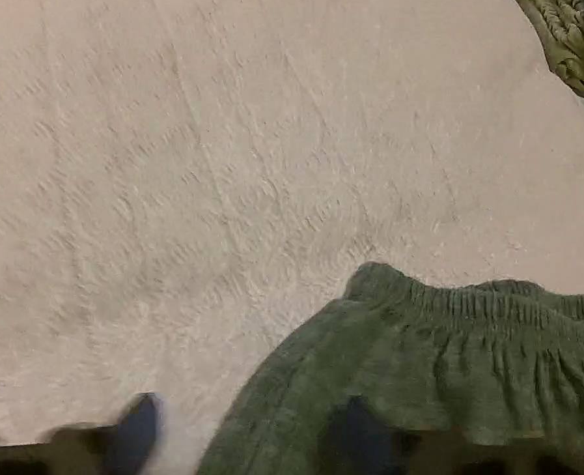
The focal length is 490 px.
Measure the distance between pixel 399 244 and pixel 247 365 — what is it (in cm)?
10.6

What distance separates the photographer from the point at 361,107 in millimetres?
300

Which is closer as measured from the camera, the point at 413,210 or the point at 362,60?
the point at 413,210

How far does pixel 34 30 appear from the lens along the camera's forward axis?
246mm

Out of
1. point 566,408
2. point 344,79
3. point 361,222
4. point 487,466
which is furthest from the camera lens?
point 344,79

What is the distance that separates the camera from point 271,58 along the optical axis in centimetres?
29.8

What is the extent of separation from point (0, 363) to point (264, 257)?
0.395 feet

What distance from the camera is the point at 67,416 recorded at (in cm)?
15.0

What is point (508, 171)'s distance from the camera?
1.085ft

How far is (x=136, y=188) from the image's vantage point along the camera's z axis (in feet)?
0.697

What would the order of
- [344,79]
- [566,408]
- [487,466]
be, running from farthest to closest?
[344,79], [566,408], [487,466]

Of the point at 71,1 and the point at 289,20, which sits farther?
the point at 289,20

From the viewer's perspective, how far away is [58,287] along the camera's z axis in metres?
0.176

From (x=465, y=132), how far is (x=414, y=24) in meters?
0.137

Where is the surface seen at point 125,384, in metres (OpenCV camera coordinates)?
(-0.061, 0.053, 0.165)

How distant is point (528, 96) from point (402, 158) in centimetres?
23.3

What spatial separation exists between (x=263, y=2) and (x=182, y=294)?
24.6cm

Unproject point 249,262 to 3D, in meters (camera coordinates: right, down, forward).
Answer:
(-0.019, 0.011, 0.212)

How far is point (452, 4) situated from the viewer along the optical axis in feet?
1.508

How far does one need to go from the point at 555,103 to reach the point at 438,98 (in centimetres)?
19.6

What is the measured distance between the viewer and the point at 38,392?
15.1cm

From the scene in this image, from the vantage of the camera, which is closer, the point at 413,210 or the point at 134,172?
the point at 134,172

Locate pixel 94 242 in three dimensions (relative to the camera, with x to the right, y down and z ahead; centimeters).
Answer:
(-8.3, 0.1, 19.2)
